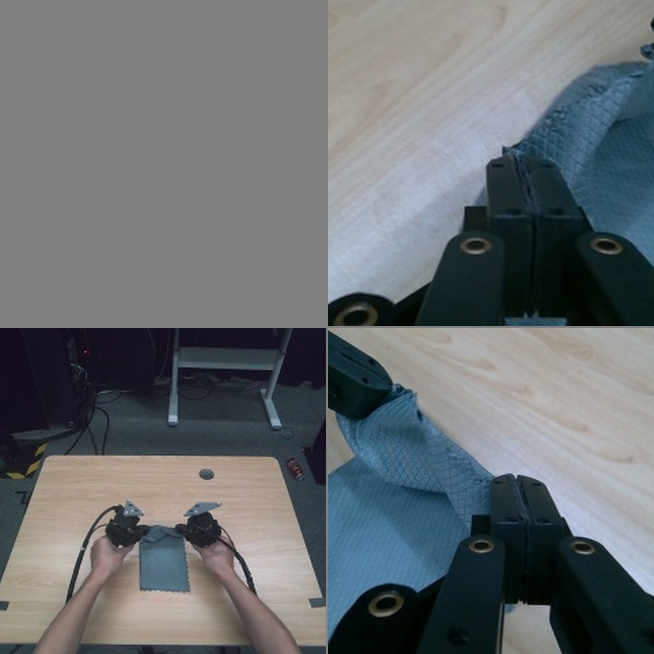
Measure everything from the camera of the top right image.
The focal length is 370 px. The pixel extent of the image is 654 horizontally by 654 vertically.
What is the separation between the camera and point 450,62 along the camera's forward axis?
0.191 m

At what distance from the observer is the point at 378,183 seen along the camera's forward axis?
158 mm

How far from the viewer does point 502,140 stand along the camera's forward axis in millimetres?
171

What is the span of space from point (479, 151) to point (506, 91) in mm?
36

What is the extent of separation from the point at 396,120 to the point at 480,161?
1.76 inches

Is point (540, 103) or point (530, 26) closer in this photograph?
point (540, 103)

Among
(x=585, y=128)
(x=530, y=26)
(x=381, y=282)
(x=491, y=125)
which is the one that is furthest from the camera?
(x=530, y=26)

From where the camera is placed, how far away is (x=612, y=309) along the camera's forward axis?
5.6 centimetres

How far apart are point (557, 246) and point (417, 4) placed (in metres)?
0.179

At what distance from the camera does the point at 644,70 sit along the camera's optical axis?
0.378 feet

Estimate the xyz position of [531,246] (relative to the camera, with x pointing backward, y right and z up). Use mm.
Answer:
(-81, 9, -18)

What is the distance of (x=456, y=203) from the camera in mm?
155

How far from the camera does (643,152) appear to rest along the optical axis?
170mm

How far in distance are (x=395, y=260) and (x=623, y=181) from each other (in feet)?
0.336

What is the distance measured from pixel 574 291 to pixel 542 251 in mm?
10

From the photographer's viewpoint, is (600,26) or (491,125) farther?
(600,26)

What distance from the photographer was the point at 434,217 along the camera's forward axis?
15.2 cm

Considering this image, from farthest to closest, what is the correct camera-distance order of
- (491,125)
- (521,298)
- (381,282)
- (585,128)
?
(491,125) → (381,282) → (585,128) → (521,298)

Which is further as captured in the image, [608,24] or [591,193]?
[608,24]

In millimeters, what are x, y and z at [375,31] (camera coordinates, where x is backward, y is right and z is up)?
(-198, -63, 71)

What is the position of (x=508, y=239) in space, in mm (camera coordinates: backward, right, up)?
(-79, 4, -16)

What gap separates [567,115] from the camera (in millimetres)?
108

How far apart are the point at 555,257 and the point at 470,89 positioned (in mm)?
121
